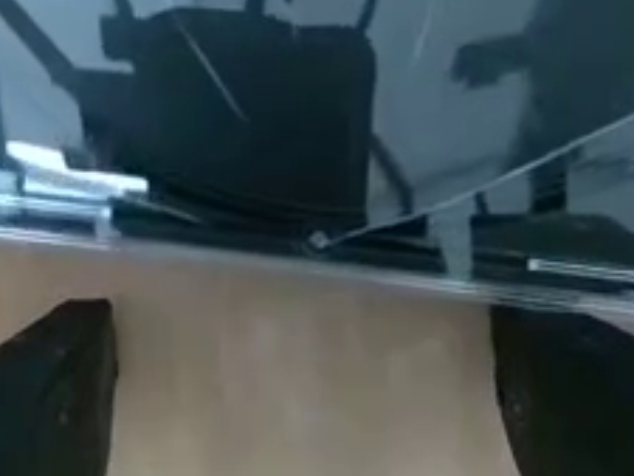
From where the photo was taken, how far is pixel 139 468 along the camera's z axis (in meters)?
0.108

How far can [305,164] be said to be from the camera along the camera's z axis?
4.23 inches

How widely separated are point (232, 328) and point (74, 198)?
0.024 meters

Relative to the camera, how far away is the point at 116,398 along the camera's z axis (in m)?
0.107

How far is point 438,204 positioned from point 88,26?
0.151 ft

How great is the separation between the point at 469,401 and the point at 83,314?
48mm

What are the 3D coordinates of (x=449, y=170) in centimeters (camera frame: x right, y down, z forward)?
(1.5, -0.8, 10.8)

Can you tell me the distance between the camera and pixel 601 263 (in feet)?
0.363

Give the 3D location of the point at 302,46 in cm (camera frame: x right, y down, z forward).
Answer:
(-0.2, -2.2, 10.5)

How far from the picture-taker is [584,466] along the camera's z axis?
90 mm

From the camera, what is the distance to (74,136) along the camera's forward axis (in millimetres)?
105

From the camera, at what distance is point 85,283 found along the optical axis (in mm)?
109

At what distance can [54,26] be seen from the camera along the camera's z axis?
103 millimetres

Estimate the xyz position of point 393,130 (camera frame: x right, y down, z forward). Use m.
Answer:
(0.009, -0.013, 0.107)

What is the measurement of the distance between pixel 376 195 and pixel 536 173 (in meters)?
0.019

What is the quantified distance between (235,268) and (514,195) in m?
0.034

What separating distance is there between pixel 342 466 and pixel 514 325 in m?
0.028

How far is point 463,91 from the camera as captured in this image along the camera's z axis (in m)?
0.107
